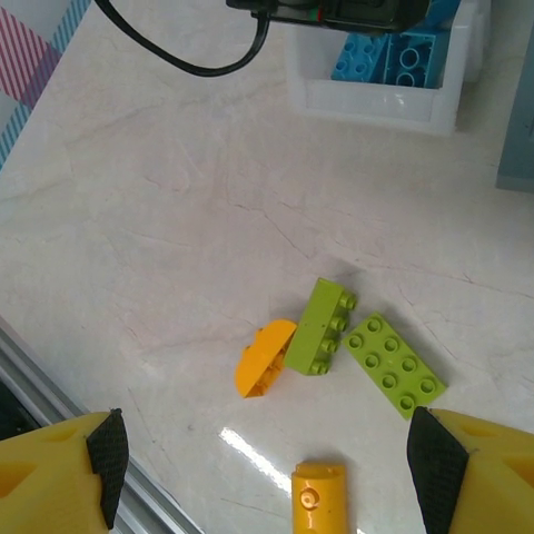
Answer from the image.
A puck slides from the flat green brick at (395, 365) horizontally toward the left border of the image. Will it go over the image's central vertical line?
Yes.
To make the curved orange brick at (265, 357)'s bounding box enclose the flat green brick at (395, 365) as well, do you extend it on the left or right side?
Right.
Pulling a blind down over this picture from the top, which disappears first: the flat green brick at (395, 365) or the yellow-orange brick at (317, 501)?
The flat green brick.
